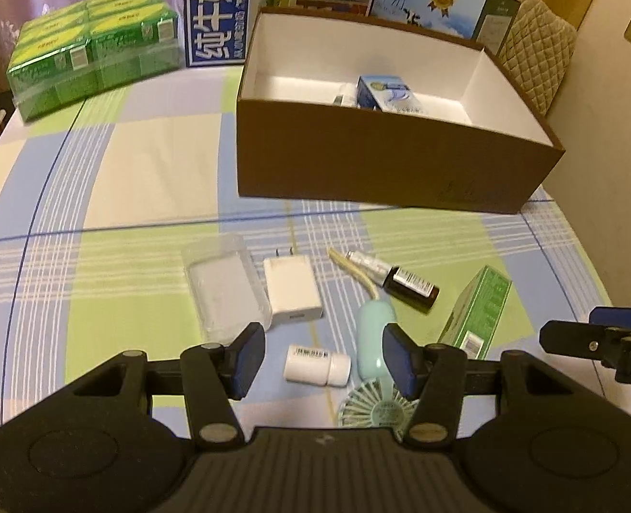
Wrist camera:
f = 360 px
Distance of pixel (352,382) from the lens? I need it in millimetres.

Around 272 mm.

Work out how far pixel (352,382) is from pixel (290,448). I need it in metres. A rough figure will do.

Estimated: 0.23 m.

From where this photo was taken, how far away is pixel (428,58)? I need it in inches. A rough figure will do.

Roughly 18 in.

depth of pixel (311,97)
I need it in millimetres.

Looks like 468 mm.

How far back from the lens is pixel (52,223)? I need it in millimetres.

306 mm.

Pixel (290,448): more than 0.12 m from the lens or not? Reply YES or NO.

NO.

